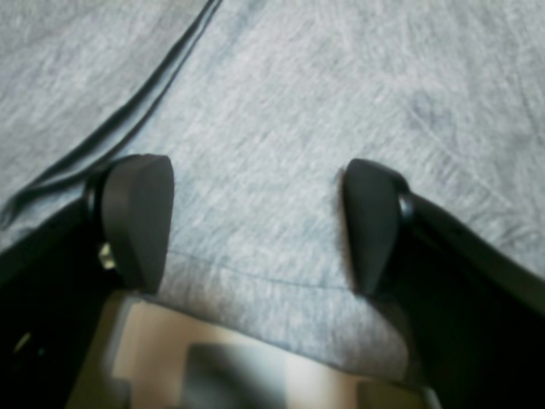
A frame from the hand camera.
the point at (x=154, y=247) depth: 8.1 centimetres.
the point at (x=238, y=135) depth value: 10.2 centimetres.
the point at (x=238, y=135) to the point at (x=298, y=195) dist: 2.8 centimetres.
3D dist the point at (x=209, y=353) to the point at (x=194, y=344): 0.6 centimetres.
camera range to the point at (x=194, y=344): 9.9 centimetres.
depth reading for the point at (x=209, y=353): 9.8 centimetres.
